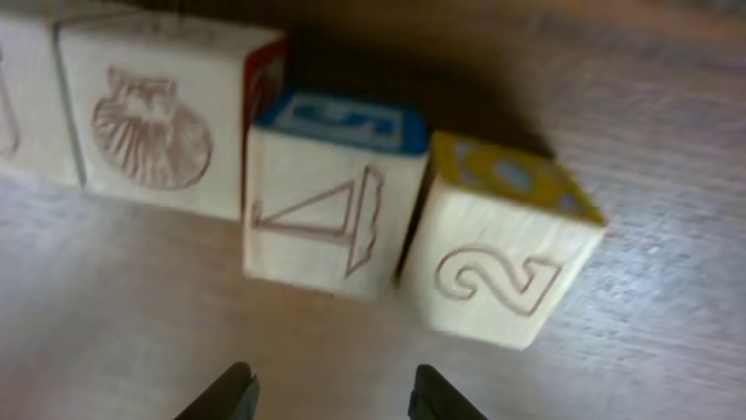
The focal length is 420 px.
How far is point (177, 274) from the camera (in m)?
0.127
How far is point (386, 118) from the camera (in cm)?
8.3
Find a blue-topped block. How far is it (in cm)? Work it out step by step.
Pixel: (315, 115)
Opposite edges: (272, 107), (427, 136)
Apparent span = sqrt((427 - 272)**2 + (136 - 107)**2) = 158 px
Actual span ~ 2.9 cm
Distance = focal length * actual span / apparent span = 420 * 2.9 / 158 = 7.7 cm
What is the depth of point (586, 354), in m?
0.120
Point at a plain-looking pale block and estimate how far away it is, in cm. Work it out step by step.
Pixel: (510, 228)
Opposite edges: (419, 226), (582, 266)
Apparent span = sqrt((582 - 419)**2 + (266 - 226)**2) = 168 px
Actual span ~ 2.9 cm
Distance = focal length * actual span / apparent span = 420 * 2.9 / 168 = 7.2 cm
